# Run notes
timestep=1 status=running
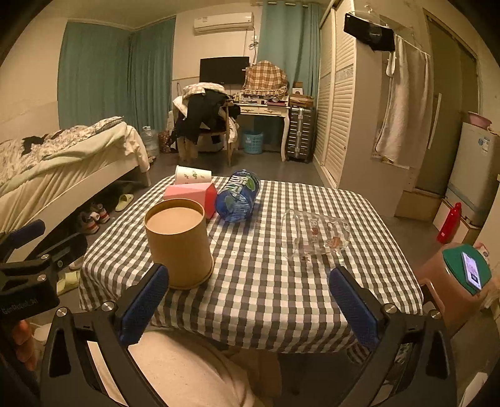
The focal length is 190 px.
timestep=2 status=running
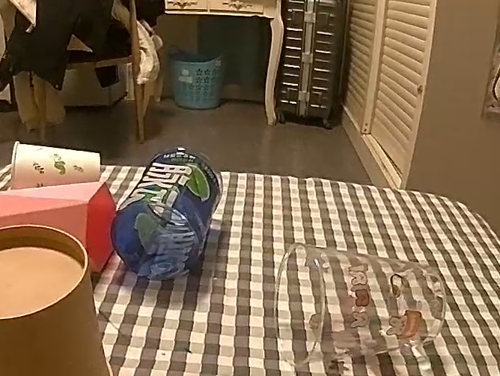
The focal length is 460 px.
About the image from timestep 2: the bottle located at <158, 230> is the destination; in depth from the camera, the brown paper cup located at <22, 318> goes farther
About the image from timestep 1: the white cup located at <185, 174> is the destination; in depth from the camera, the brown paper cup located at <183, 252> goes farther
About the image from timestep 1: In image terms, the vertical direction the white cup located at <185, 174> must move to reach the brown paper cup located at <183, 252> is down.
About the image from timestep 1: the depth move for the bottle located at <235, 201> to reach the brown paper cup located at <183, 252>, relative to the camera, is closer
